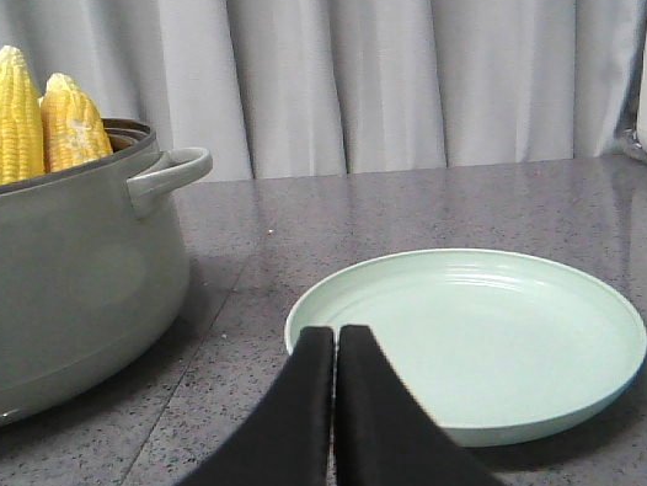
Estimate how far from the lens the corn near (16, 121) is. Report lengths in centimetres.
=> 38.7 cm
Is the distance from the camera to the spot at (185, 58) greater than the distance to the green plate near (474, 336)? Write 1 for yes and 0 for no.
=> 1
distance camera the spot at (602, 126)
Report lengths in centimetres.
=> 73.5 cm
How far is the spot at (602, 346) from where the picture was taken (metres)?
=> 0.334 m
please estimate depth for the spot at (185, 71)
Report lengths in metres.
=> 0.757 m
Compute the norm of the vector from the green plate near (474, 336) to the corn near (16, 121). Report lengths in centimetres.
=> 31.4 cm
